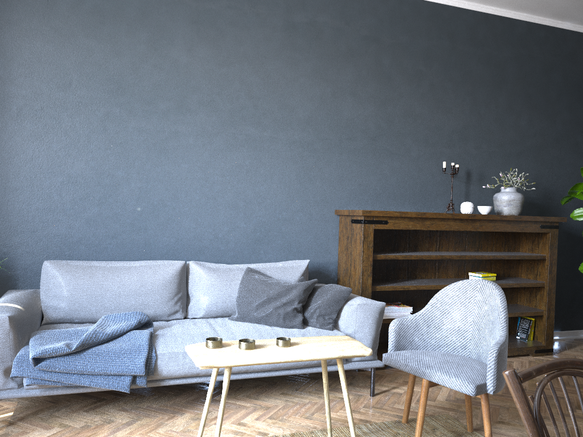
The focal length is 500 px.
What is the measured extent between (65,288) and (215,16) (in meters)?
2.14

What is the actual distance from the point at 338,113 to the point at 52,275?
7.76ft

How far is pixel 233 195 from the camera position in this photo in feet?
12.2

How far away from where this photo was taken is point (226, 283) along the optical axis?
332cm

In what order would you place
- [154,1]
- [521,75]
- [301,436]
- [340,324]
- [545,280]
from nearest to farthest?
[301,436] → [340,324] → [154,1] → [545,280] → [521,75]

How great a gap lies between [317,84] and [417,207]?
132cm

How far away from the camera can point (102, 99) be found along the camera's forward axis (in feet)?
11.1

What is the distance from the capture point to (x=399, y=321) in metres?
2.74

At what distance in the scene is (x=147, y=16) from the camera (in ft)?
11.4

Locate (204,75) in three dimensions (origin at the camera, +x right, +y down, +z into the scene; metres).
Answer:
(-0.63, -1.08, 3.62)

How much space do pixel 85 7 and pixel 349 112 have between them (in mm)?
2022

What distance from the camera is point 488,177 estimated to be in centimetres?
450

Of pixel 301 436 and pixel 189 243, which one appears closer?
pixel 301 436

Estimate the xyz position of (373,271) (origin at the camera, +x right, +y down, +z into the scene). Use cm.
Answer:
(66, 37, 409)

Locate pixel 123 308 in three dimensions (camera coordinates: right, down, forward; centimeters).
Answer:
(-103, 50, 310)

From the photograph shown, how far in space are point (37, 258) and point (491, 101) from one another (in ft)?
12.7

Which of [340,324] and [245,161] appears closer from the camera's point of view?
[340,324]

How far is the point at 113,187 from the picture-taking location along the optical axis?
344cm

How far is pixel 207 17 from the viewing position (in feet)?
11.9

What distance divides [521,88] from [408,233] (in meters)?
1.78

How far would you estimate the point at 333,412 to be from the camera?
289 centimetres

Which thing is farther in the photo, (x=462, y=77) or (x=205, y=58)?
(x=462, y=77)

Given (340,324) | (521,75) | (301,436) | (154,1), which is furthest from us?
(521,75)
